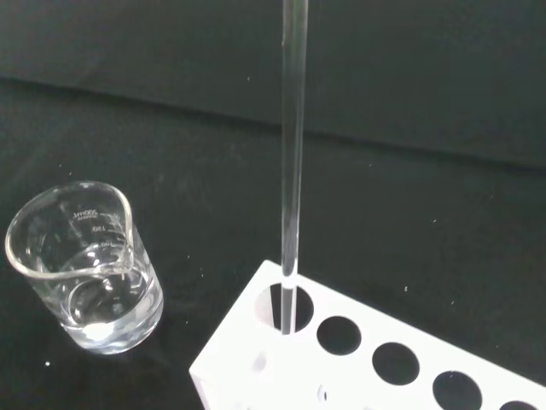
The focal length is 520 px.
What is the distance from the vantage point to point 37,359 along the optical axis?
341mm

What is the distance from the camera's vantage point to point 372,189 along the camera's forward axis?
425mm

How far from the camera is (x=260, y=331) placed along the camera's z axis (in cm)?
25.1

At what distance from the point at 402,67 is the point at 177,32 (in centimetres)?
24.9

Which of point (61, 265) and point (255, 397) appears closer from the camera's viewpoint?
point (255, 397)

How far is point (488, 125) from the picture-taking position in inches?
18.47

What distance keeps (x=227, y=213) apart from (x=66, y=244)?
0.415 ft

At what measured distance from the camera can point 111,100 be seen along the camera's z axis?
51.0 centimetres

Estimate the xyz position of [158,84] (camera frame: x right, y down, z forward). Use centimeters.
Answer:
(-11.7, -12.1, 52.4)

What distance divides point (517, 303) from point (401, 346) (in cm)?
15.0

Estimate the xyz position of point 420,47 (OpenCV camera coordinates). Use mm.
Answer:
(151, -166, 550)

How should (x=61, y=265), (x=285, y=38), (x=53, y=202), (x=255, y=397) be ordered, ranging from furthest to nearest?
1. (x=61, y=265)
2. (x=53, y=202)
3. (x=255, y=397)
4. (x=285, y=38)

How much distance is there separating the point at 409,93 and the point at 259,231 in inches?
8.45

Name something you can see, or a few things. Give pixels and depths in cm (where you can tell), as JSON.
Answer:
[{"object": "clear glass rod", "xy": [292, 154]}, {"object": "white test tube rack", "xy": [358, 363], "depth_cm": 23.9}, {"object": "small glass beaker", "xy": [86, 269]}]

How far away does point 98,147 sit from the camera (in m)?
0.468

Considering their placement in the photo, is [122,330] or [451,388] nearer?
[451,388]

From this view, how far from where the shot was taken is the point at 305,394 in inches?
9.15

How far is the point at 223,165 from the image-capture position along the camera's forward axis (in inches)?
17.65
